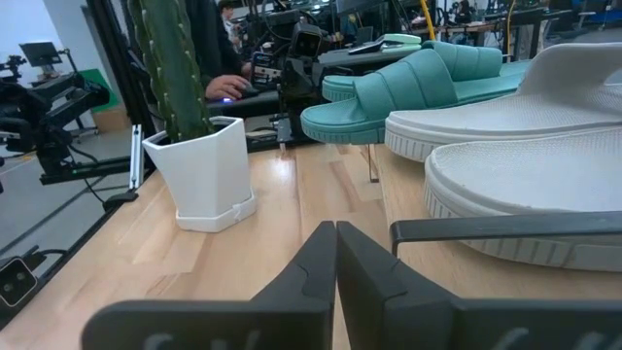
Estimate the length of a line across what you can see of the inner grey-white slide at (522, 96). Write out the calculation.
Actual span ≈ 14.4 cm
Edge pixels: (386, 121), (603, 82)
Span in the image = sqrt((603 - 386)^2 + (121 - 82)^2) = 220 px
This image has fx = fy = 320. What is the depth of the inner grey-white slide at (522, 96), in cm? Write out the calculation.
Depth = focal length * actual span / span in the image = 320 * 14.4 / 220 = 20.9 cm
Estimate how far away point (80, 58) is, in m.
4.817
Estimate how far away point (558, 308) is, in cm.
3.5
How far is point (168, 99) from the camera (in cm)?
41.2
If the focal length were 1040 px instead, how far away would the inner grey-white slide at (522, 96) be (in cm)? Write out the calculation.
Depth = focal length * actual span / span in the image = 1040 * 14.4 / 220 = 68.1 cm
